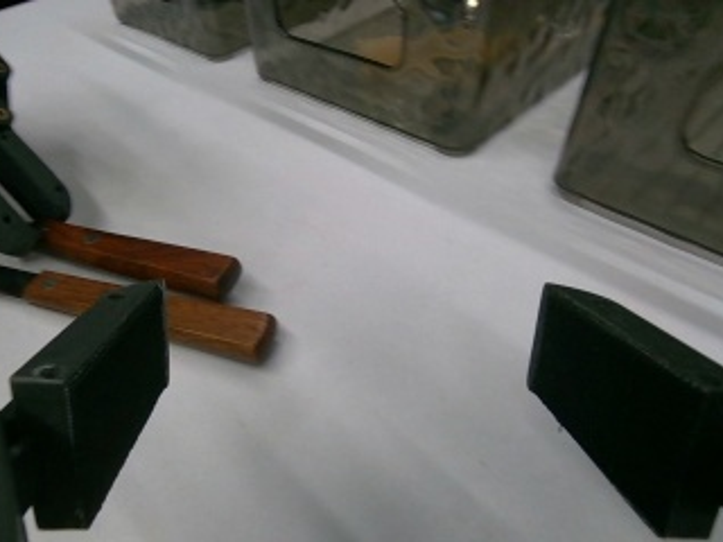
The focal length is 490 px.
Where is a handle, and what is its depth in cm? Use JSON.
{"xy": [195, 272], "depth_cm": 17.1}
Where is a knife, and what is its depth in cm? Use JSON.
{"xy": [224, 330], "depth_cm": 15.4}
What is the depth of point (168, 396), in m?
0.152
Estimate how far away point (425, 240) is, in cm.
18.4
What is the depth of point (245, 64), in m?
0.314
